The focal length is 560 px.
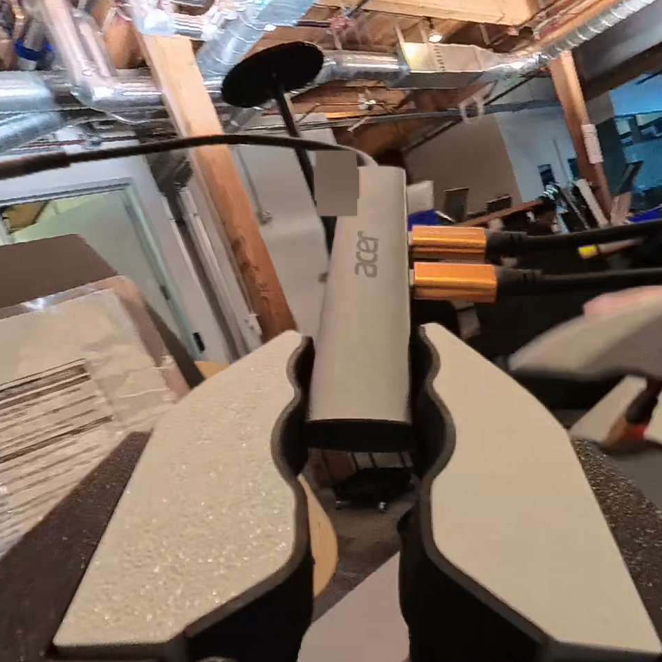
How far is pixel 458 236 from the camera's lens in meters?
0.156

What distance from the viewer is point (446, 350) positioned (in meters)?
0.116

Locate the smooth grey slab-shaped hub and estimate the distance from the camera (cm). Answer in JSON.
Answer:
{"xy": [362, 320], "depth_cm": 12.8}

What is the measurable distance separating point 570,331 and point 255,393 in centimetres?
11.1

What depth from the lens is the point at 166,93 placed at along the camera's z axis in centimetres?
323.0

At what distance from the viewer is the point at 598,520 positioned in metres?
0.074

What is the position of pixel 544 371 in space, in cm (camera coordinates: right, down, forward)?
(6.7, 1.4, 16.7)

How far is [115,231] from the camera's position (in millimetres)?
4412

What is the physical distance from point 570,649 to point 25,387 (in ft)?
1.506

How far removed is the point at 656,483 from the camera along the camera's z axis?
0.158 meters

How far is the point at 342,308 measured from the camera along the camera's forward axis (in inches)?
5.18

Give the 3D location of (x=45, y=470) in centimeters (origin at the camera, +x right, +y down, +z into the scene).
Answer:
(-20.7, 10.6, 41.8)

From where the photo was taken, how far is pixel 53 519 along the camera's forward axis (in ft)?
0.256
